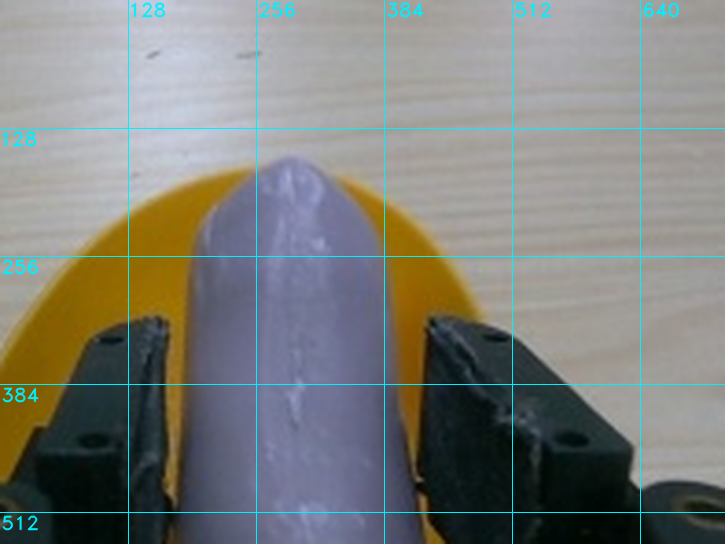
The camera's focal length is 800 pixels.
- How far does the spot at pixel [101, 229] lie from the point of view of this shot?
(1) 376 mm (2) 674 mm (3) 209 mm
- (3)
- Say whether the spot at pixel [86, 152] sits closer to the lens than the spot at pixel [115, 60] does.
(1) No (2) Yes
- (2)
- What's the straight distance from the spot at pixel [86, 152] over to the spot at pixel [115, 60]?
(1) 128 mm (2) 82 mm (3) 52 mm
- (3)
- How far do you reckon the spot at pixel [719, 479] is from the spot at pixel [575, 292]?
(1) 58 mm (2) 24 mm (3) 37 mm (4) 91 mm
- (1)
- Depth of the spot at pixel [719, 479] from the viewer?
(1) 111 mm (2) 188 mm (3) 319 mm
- (2)
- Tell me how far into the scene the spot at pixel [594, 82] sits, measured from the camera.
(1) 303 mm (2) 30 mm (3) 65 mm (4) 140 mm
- (1)
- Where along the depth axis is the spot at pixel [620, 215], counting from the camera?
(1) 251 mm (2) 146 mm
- (1)
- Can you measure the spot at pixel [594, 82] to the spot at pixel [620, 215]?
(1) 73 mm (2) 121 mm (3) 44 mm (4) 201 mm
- (1)
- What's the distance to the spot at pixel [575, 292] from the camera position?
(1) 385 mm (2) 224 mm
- (2)
